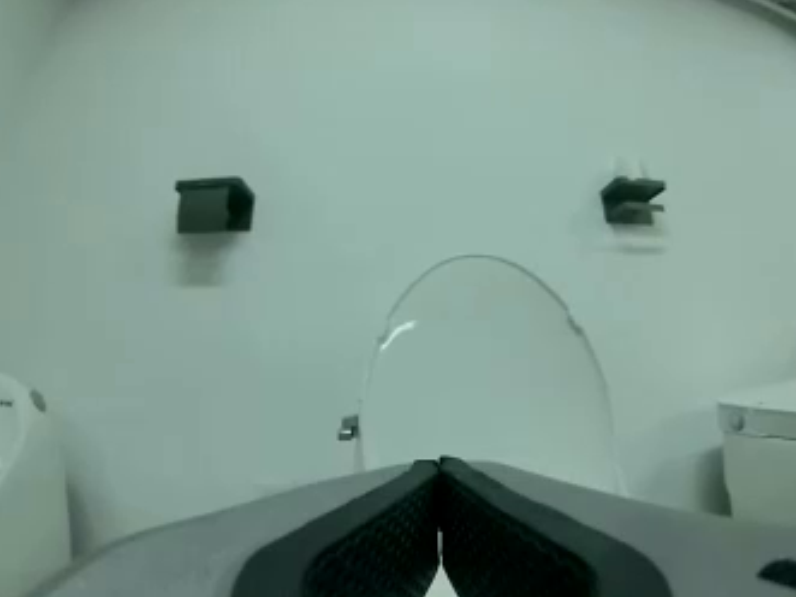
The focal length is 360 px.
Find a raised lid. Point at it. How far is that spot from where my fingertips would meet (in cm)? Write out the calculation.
Where the fingertips would meet: pixel (447, 446), depth: about 11.0 cm
Raised lid: pixel (484, 367), depth: about 51.6 cm
Forward = object depth - fingertip depth = 51.6 - 11.0 = 40.6 cm
Right of the fingertips: about 8.2 cm
Down from the fingertips: about 7.5 cm
Total distance = sqrt(forward^2 + right^2 + down^2) = sqrt(40.6^2 + 8.2^2 + 7.5^2) = 42.1 cm
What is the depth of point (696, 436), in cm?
82.5
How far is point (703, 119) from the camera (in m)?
1.11
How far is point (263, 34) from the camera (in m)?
1.04
